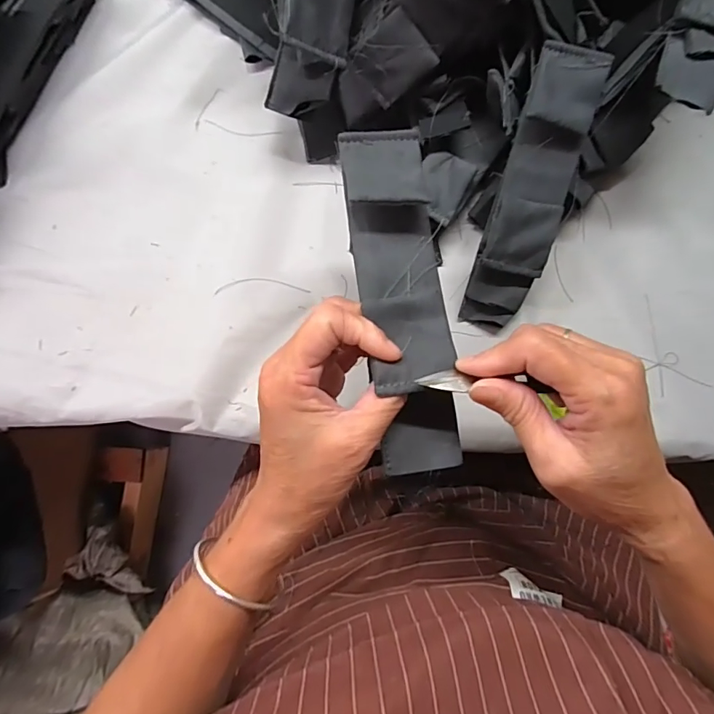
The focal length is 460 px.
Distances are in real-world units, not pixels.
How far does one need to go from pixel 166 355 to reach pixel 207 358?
3.5 centimetres

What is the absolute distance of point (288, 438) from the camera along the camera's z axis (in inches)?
9.07

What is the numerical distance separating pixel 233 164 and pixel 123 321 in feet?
0.517

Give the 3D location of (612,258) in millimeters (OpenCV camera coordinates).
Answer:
(207, -80, 346)

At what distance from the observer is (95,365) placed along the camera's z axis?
38.7 centimetres

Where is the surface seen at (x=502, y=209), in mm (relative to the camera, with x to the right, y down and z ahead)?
(102, -104, 304)

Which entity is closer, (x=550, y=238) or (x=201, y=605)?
(x=201, y=605)

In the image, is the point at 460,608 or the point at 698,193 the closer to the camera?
the point at 460,608

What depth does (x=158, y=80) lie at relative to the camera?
0.395 meters

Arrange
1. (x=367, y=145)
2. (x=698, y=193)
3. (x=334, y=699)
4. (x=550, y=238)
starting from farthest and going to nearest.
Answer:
(x=698, y=193)
(x=550, y=238)
(x=367, y=145)
(x=334, y=699)

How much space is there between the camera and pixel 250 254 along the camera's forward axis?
37.8cm

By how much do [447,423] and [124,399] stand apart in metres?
0.259

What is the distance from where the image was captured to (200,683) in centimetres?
26.6

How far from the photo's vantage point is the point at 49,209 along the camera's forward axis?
40.0 centimetres

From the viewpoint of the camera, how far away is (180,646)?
0.258 metres

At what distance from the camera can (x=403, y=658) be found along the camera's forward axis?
0.223m

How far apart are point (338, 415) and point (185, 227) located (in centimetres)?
24.4

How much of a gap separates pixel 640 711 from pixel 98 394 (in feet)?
1.285

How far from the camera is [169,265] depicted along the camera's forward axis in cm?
38.5

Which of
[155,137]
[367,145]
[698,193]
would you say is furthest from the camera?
[155,137]

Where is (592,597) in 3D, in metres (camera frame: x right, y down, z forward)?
(0.181, 0.182, 0.352)

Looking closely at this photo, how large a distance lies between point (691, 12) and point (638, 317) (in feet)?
0.677

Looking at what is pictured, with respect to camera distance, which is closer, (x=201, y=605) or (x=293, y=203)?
(x=201, y=605)
